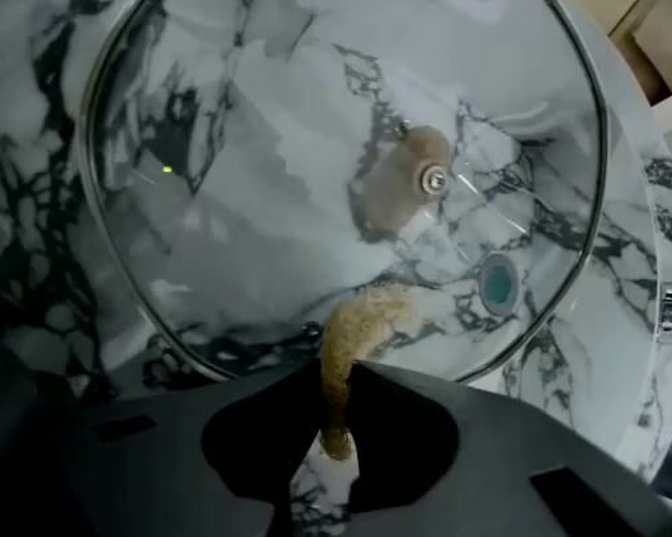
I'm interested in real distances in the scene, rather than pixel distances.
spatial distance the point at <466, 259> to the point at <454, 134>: 131 mm
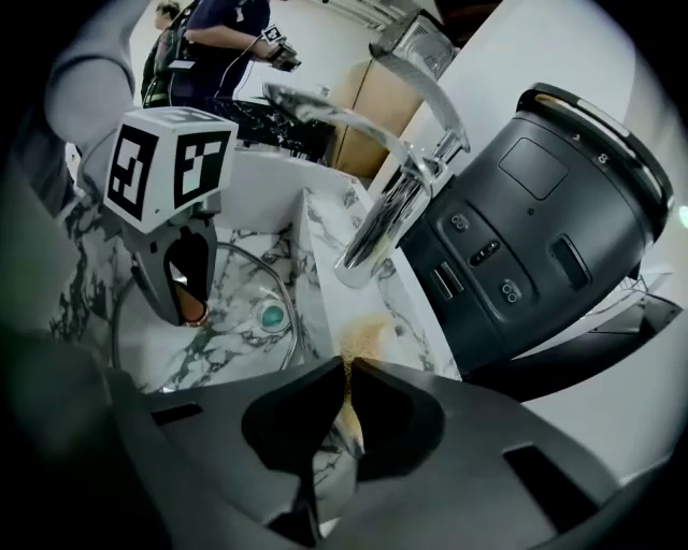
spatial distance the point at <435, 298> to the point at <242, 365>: 510 mm
